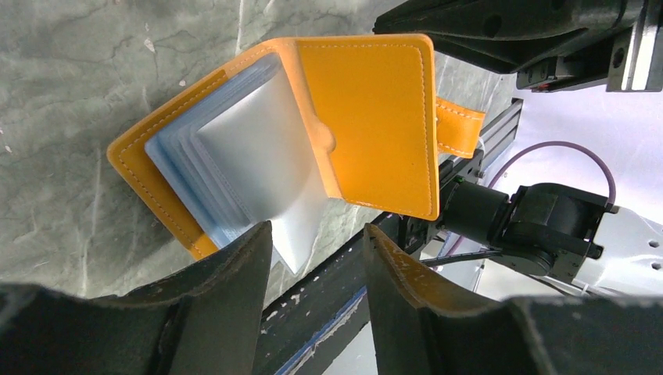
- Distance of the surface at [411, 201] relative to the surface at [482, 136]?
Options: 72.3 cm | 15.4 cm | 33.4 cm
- 33.4 cm
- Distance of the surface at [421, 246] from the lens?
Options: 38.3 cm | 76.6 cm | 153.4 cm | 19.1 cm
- 38.3 cm
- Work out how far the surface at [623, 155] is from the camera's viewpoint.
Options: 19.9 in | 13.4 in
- 19.9 in
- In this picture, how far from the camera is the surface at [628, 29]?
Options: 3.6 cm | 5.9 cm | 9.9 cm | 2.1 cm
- 9.9 cm
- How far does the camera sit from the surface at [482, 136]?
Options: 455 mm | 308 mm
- 455 mm
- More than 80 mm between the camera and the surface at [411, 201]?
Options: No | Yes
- Yes
